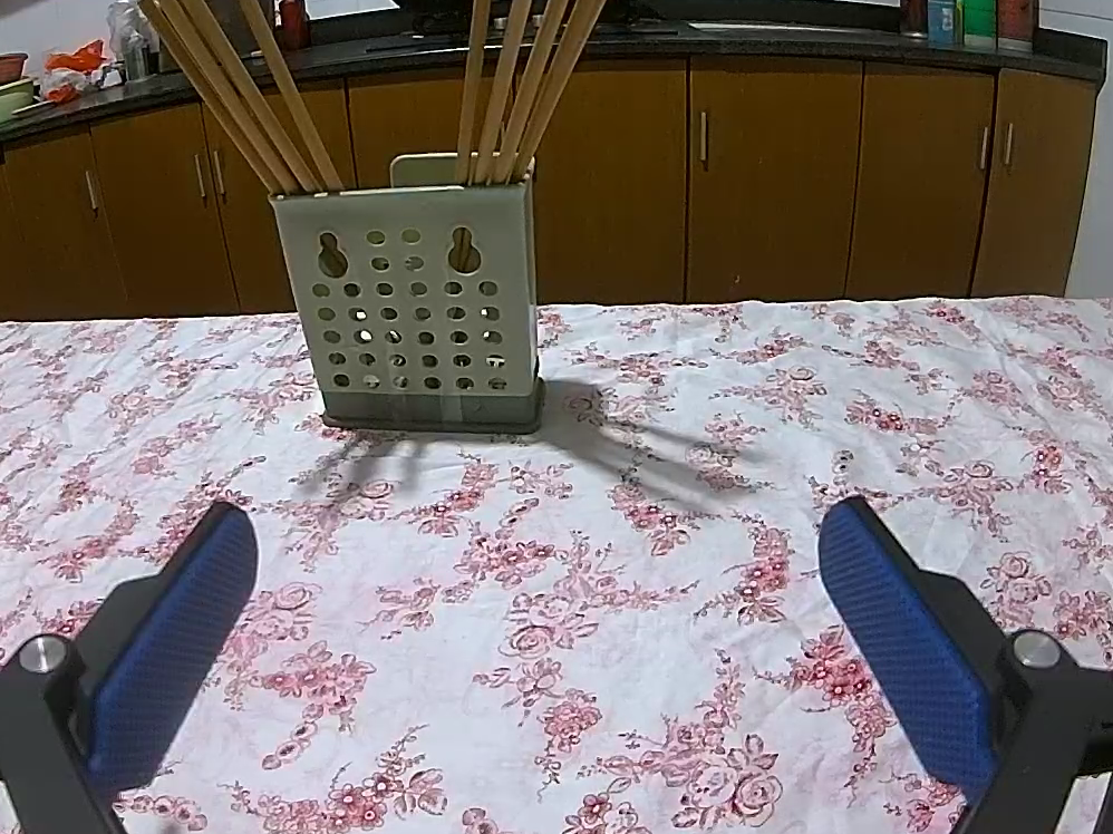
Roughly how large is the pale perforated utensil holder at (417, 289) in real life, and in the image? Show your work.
Actual span ≈ 15.5 cm
Opposite edges: (400, 157), (413, 428)
Apparent span = sqrt((413 - 400)^2 + (428 - 157)^2) = 271 px
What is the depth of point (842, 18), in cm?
180.1
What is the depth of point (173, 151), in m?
1.51
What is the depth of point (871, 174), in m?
1.47
